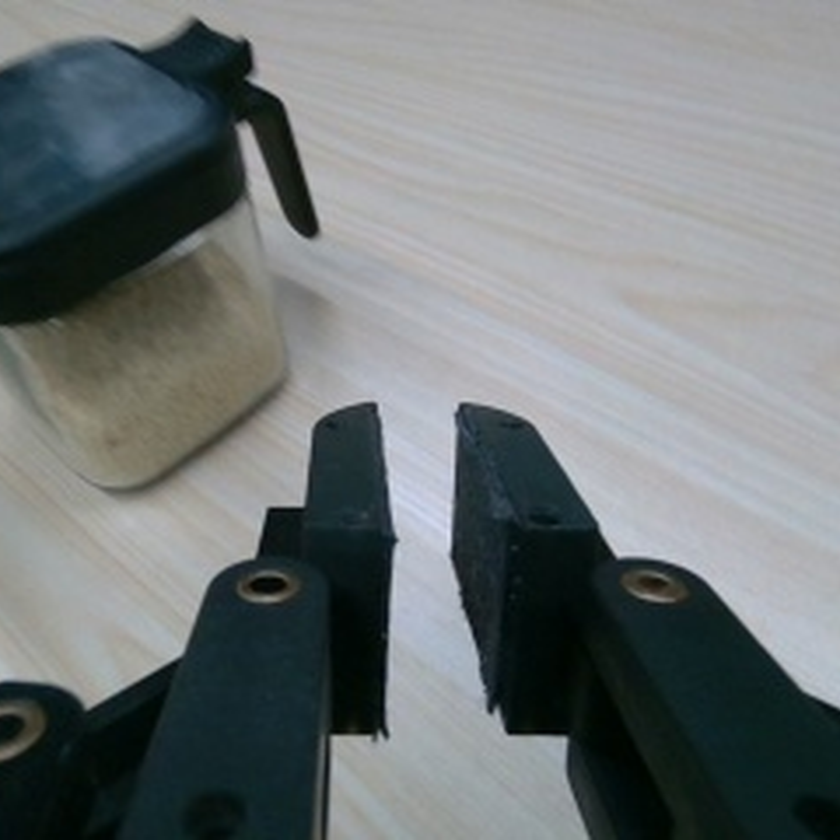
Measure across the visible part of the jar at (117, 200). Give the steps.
True size ≈ 10.4 cm
Edges: (20, 64), (258, 397)
Apparent size = sqrt((258 - 20)^2 + (397 - 64)^2) = 409 px
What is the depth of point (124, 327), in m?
0.177
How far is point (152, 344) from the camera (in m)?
0.185
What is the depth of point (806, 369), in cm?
21.8
